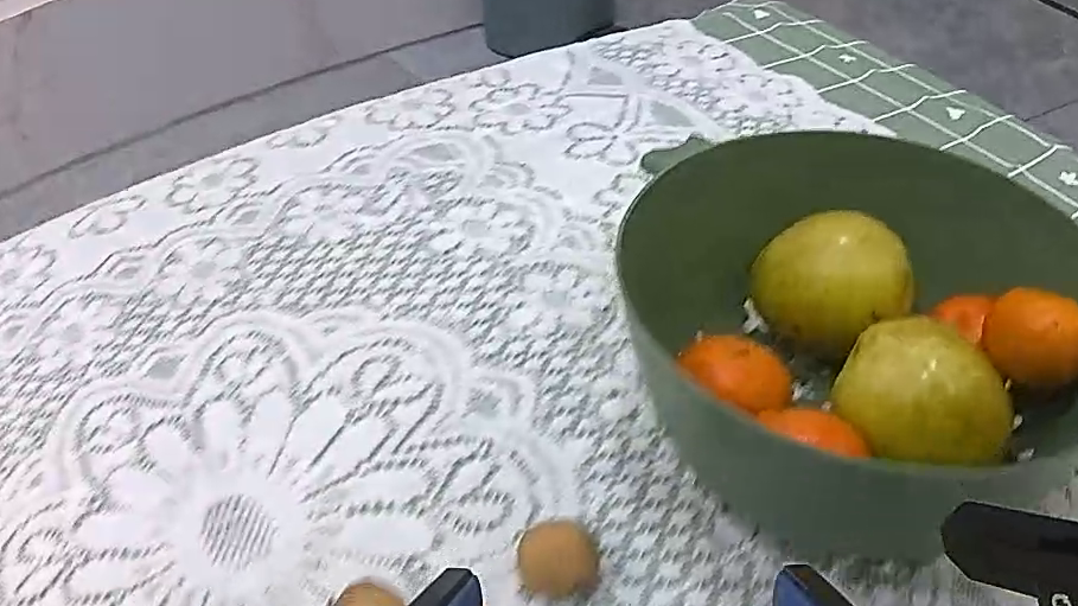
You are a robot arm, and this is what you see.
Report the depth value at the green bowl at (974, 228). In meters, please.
0.366 m.

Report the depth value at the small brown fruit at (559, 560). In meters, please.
0.286 m.

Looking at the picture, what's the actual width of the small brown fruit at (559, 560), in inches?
1.0 in.

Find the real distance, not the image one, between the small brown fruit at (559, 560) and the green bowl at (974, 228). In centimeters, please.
22.9 cm.

